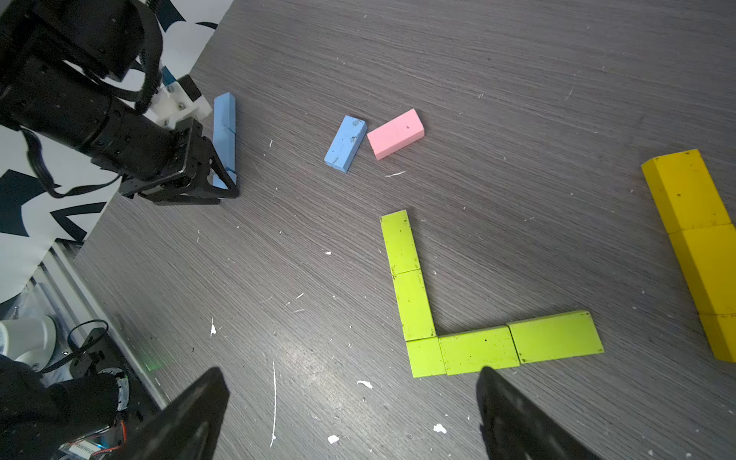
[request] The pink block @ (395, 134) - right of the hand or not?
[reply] yes
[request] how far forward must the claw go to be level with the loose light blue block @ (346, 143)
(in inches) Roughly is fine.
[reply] 10
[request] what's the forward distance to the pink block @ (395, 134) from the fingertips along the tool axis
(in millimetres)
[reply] 247
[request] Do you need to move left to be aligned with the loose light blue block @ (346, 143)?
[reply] yes
